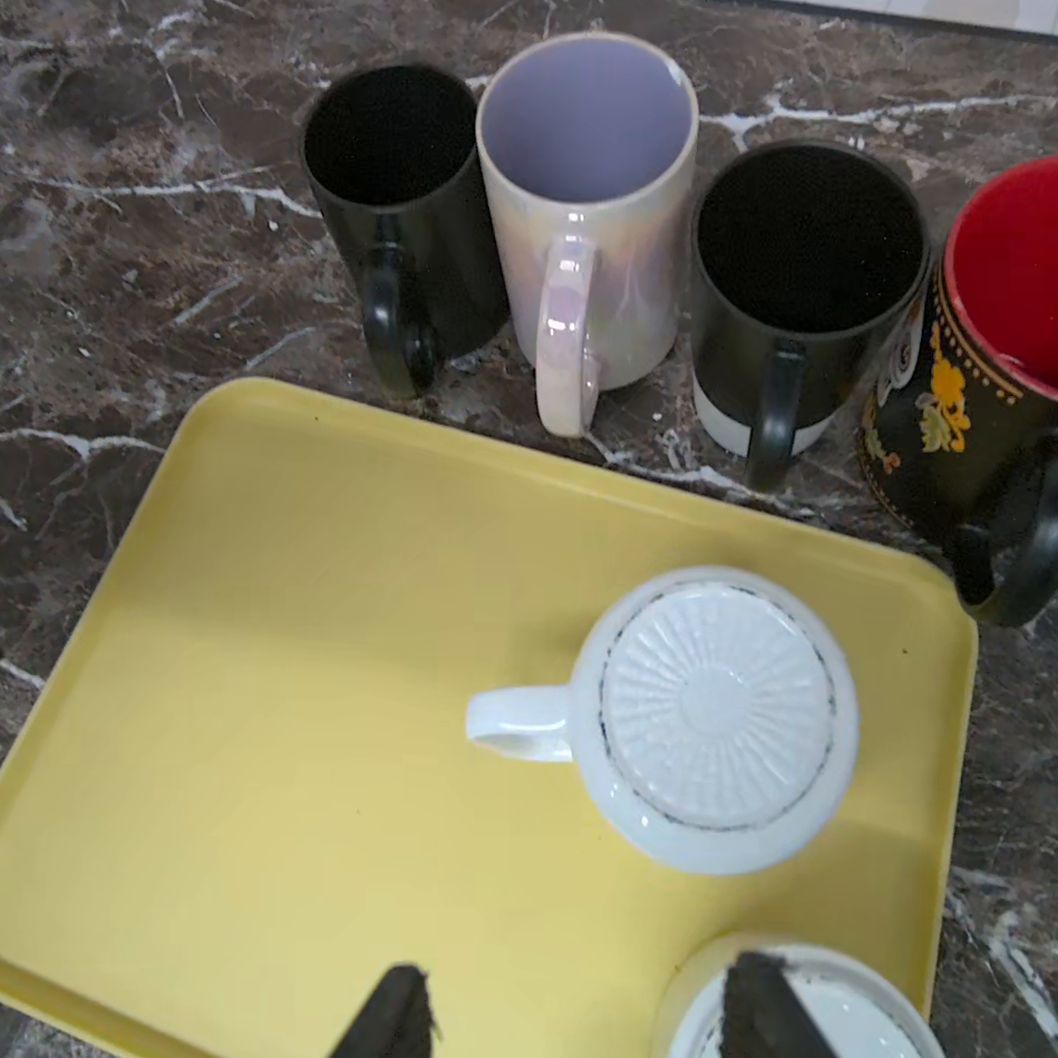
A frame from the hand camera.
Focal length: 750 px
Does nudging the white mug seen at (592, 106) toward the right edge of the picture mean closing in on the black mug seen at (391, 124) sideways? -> No
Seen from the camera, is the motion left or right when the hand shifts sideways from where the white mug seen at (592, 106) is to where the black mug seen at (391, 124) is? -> Left
